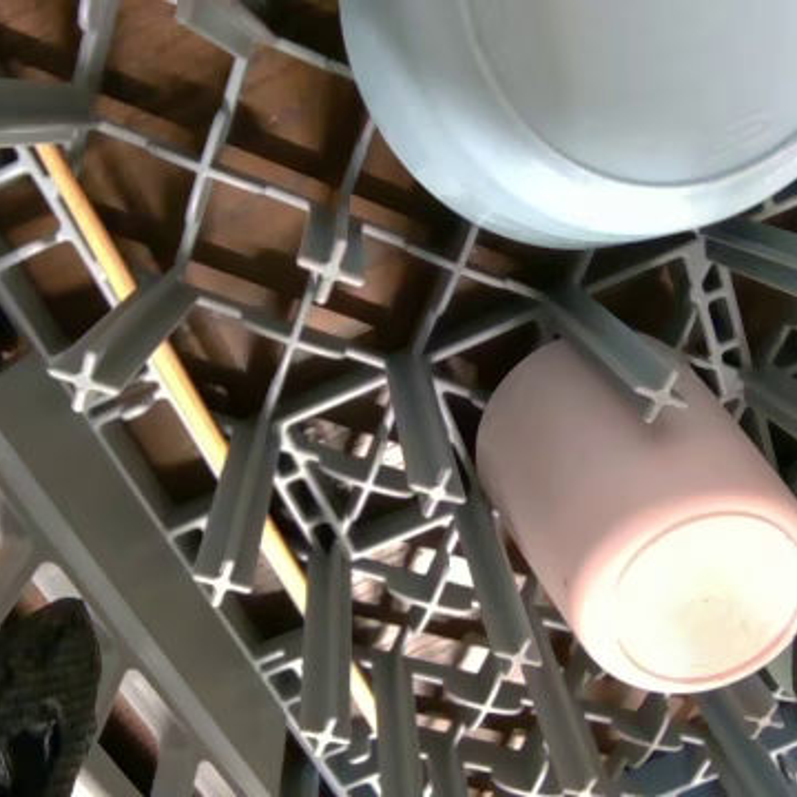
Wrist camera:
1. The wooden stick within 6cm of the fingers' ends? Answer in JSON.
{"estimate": false}
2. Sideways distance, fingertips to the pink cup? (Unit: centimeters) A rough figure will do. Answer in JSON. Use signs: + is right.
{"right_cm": 5}
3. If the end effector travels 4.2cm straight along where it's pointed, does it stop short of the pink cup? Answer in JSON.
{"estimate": true}
